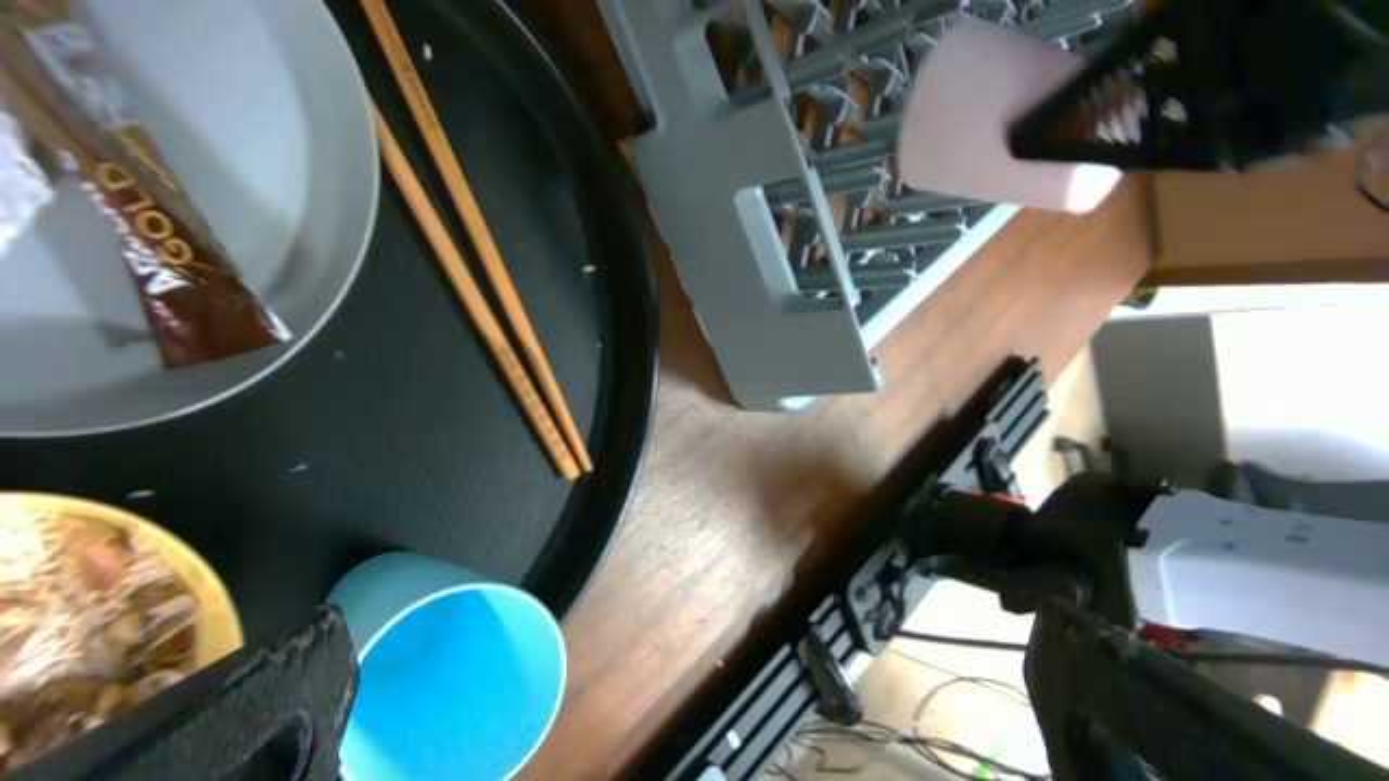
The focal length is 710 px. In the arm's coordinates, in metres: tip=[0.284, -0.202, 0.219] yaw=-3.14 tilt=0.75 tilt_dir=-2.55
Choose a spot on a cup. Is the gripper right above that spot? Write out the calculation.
Cup: at (456, 636)
Going straight down, the gripper lands at: (329, 440)
Offset right in the image ≈ 0.038 m
Offset up in the image ≈ -0.078 m
Image right, in the arm's axes = (cos(yaw), sin(yaw)) = (cos(-3.14), sin(-3.14)) = (-1.000, -0.002)
Image up, in the arm's axes = (-sin(yaw), cos(yaw)) = (0.002, -1.000)
Move = offset right × image right + offset up × image up = 0.038 × (-1.000, -0.002) + (-0.078) × (0.002, -1.000) = (-0.038, 0.078) m
New position = tip + move = (0.284, -0.202) + (-0.038, 0.078) = (0.246, -0.124) m
Distance to move = √((-0.038)² + 0.078²) = 0.087 m
Lined up (within 0.02 m)? 0.087 ≥ 0.02, so no
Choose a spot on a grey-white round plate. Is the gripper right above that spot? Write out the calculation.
Grey-white round plate: at (233, 66)
Going straight down, the gripper lands at: (329, 440)
Offset right in the image ≈ -0.030 m
Offset up in the image ≈ 0.136 m
Image right, in the arm's axes = (cos(yaw), sin(yaw)) = (cos(-3.14), sin(-3.14)) = (-1.000, -0.002)
Image up, in the arm's axes = (-sin(yaw), cos(yaw)) = (0.002, -1.000)
Move = offset right × image right + offset up × image up = -0.030 × (-1.000, -0.002) + 0.136 × (0.002, -1.000) = (0.030, -0.136) m
New position = tip + move = (0.284, -0.202) + (0.030, -0.136) = (0.314, -0.338) m
Distance to move = √(0.030² + (-0.136)²) = 0.139 m
Lined up (within 0.02 m)? 0.139 ≥ 0.02, so no
